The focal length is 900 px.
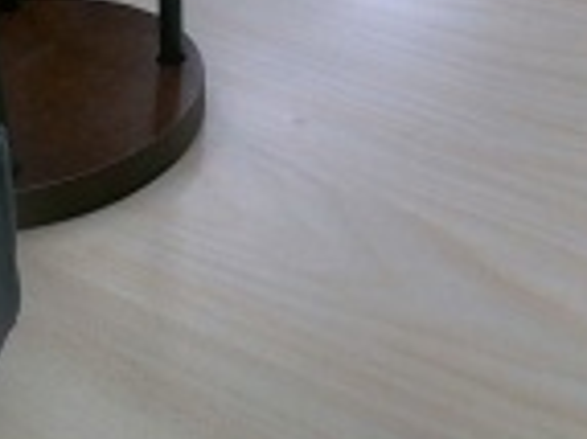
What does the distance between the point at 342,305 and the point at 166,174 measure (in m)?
0.062

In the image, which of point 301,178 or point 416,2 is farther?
point 416,2

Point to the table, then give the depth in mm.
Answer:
(461, 141), 238 mm

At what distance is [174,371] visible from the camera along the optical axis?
0.174 meters

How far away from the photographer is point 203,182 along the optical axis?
0.726 feet

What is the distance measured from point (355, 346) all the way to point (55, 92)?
108mm

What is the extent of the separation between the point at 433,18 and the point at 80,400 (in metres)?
0.186

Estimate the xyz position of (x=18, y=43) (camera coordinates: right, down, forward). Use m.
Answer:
(-0.080, -0.051, 0.252)

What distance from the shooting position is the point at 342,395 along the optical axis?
170 millimetres

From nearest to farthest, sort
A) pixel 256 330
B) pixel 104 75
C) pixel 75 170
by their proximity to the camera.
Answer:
pixel 256 330 < pixel 75 170 < pixel 104 75

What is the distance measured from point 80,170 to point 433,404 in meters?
0.094

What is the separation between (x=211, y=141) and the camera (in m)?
0.235

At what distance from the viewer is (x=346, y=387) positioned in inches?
6.74

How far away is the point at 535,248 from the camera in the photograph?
0.673ft

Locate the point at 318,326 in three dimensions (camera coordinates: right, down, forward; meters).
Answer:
(0.005, 0.021, 0.184)

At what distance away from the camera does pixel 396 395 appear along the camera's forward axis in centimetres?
17.1

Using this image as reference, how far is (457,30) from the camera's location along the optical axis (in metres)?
0.291

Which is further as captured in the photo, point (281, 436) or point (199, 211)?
point (199, 211)
